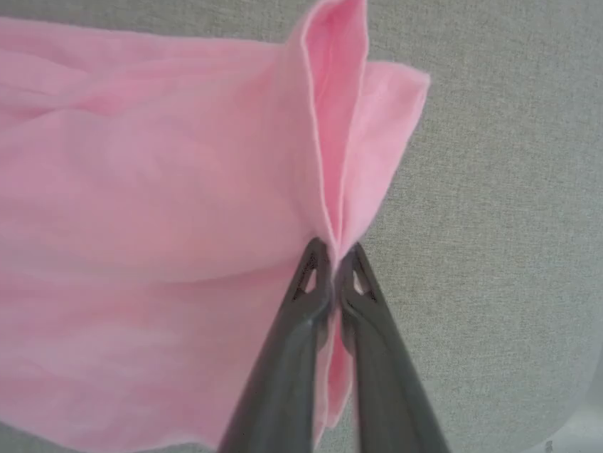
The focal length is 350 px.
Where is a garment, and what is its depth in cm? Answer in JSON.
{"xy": [111, 172], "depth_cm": 12.9}
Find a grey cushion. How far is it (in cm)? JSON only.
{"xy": [494, 239], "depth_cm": 20.7}
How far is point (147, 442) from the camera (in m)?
0.15
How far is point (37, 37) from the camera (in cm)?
12.6
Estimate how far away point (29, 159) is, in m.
0.12
